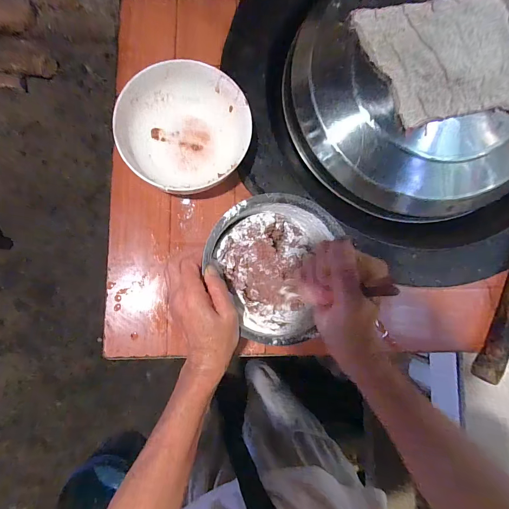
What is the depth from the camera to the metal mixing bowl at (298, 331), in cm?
38.7
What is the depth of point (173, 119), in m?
0.416
